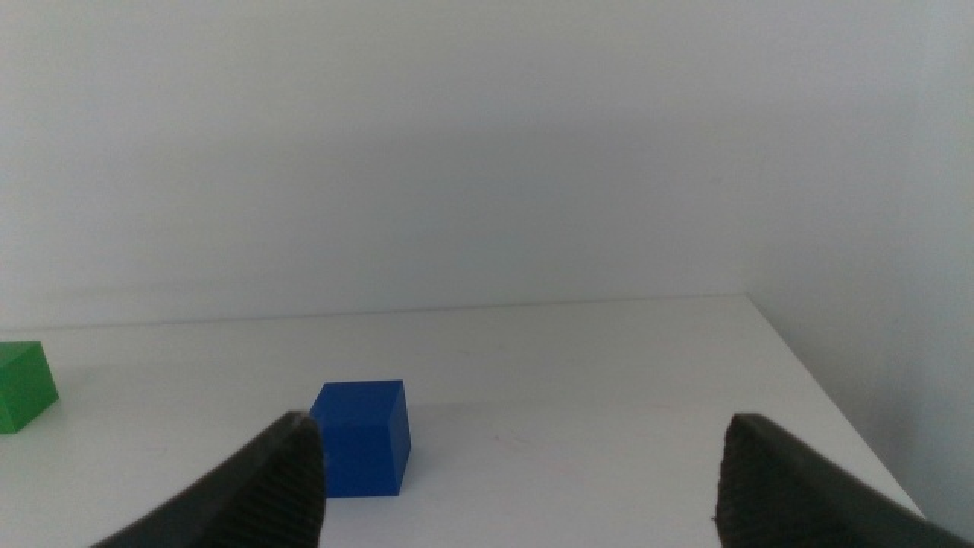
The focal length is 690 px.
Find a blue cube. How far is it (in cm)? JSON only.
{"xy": [362, 436], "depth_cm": 39.4}
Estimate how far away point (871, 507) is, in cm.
8.4
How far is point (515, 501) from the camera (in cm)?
39.9
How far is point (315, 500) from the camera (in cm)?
11.3
